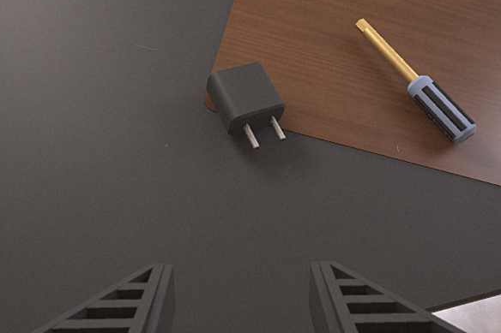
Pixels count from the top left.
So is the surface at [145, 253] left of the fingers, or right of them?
Left
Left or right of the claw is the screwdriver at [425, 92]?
Right
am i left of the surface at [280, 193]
Yes
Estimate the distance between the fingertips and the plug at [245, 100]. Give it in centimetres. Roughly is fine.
Roughly 16 centimetres
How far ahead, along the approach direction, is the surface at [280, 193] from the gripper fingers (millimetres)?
Roughly 145 millimetres
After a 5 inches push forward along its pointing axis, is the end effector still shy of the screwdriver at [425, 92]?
Yes
